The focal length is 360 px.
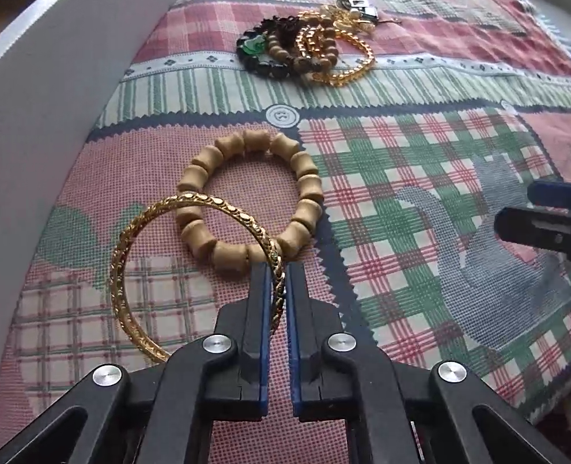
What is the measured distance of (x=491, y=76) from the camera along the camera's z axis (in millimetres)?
338

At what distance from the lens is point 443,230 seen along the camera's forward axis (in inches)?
8.70

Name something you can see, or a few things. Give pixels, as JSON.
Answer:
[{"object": "wooden bead bracelet", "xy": [253, 197]}]

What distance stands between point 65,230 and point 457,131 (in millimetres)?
301

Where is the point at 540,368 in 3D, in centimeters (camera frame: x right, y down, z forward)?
(16.5, 9.6, 17.6)

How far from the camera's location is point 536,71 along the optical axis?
15.01 inches

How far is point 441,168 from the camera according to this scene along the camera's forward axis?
24.9 centimetres

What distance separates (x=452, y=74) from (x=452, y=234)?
0.185 meters

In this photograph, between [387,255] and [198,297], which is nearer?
[198,297]

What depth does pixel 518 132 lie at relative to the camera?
11.04 inches

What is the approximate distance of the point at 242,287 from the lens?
18.1cm

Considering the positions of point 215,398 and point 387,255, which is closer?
point 215,398

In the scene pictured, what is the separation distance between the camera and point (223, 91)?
0.244m

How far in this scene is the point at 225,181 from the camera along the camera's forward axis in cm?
21.1

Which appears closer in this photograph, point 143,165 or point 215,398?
point 215,398

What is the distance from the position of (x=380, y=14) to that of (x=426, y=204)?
26.0 centimetres

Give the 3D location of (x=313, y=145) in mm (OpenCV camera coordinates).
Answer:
(19, -58, 237)

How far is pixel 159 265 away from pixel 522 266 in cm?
24.0
